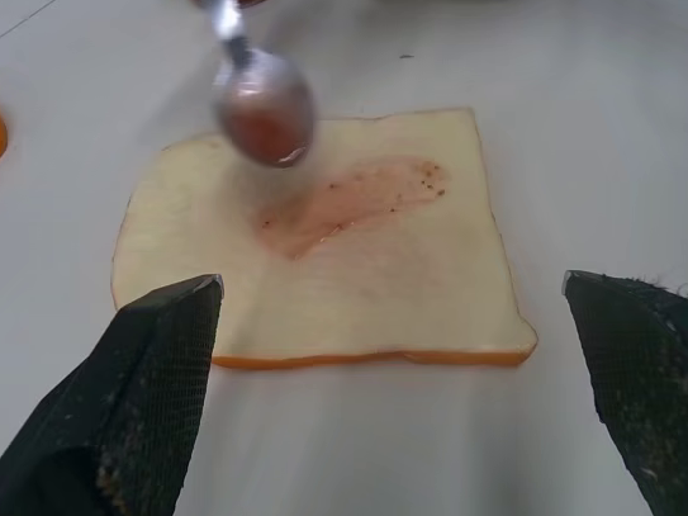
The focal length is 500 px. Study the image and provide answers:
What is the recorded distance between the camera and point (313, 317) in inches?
6.03

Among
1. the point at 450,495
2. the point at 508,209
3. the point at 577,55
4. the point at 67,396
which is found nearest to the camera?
the point at 67,396

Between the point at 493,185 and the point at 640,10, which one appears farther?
the point at 640,10

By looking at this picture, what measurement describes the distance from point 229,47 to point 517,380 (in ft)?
0.432

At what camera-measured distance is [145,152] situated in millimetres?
213

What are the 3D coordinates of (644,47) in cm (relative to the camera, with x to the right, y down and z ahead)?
(14.5, -10.2, 23.3)

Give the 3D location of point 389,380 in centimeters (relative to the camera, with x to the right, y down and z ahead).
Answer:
(1.4, 3.6, 14.8)

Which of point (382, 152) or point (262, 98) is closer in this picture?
point (262, 98)

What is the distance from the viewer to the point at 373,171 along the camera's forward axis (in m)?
0.185

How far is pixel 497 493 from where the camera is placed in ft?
0.421

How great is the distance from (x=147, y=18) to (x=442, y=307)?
0.242m

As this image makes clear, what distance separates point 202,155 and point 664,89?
203 millimetres

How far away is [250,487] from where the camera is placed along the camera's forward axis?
13.3cm

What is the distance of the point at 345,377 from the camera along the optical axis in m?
0.150

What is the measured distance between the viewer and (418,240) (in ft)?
0.547

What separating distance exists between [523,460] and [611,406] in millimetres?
55

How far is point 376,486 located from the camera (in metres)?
0.132

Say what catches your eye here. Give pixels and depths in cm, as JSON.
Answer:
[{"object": "bread slice", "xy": [330, 244], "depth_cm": 16.8}, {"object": "spoon", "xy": [255, 102], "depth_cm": 14.8}]
